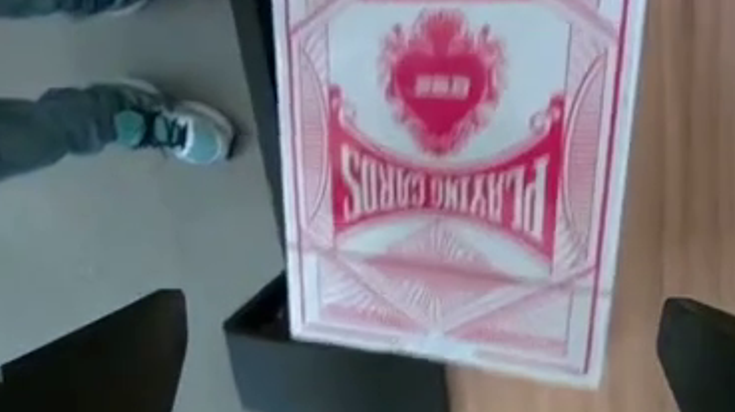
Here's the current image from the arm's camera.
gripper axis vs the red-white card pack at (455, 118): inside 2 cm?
nope
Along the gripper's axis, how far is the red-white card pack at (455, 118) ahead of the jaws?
Close to 0.018 m.
